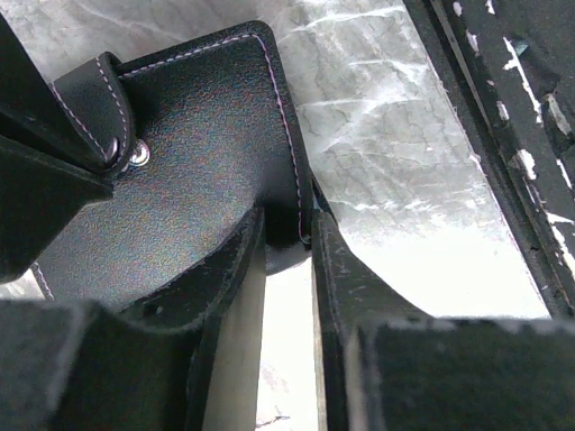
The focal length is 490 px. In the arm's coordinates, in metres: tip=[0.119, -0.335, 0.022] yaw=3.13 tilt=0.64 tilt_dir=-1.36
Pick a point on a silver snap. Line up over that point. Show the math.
Silver snap: at (140, 153)
Where the gripper would land: (293, 221)
Gap right in the picture ≈ -0.047 m
Gap up in the picture ≈ 0.019 m
Picture right, in the arm's axes = (cos(yaw), sin(yaw)) = (cos(3.13), sin(3.13)) = (-1.000, 0.012)
Picture up, in the arm's axes = (-sin(yaw), cos(yaw)) = (-0.012, -1.000)
Move = gap right · picture right + gap up · picture up = -0.047 · (-1.000, 0.012) + 0.019 · (-0.012, -1.000) = (0.047, -0.020) m
New position = tip + move = (0.119, -0.335) + (0.047, -0.020) = (0.166, -0.355) m
Length of the move = √(0.047² + (-0.020)²) = 0.051 m
Lined up to begin with (within 0.02 m)? 0.051 ≥ 0.02, so no
